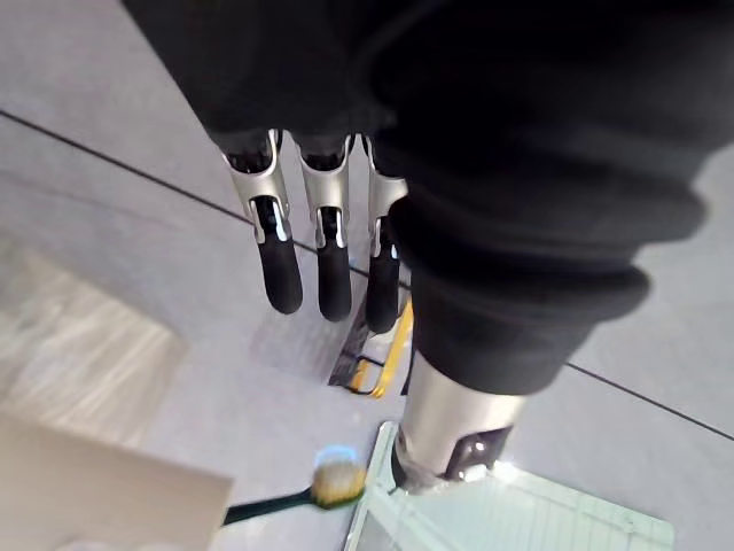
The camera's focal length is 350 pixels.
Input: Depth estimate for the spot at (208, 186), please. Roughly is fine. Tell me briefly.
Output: 448 millimetres or so.
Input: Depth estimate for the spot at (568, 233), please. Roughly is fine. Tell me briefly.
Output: 63 millimetres or so.
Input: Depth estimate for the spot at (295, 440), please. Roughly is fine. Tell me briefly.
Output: 428 millimetres or so.
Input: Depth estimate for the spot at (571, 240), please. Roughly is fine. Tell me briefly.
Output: 65 millimetres or so.
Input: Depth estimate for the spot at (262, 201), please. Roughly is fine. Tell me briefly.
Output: 139 millimetres or so.
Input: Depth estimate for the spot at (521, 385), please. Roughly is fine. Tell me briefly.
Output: 119 millimetres or so.
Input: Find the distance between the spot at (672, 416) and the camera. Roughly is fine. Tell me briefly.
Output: Looks like 550 millimetres.
